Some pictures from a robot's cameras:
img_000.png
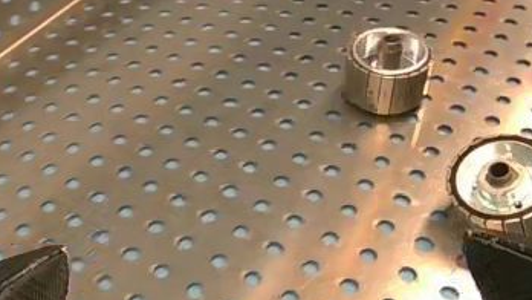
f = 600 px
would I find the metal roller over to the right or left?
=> right
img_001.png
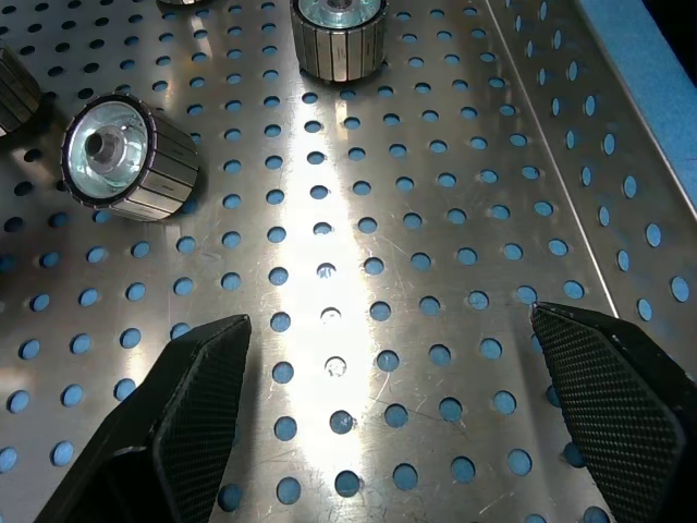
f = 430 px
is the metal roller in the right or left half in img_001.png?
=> left
